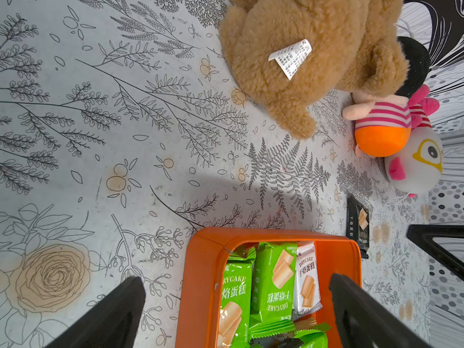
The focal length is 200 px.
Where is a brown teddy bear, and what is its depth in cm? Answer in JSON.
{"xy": [345, 21], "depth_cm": 14.9}
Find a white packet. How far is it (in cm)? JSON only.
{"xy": [307, 305], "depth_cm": 23.0}
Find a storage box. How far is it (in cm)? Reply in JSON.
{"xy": [192, 332], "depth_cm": 14.5}
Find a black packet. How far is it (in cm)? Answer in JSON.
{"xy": [357, 234], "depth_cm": 30.9}
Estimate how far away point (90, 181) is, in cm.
14.5
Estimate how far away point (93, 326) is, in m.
0.064
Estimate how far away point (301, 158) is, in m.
0.277
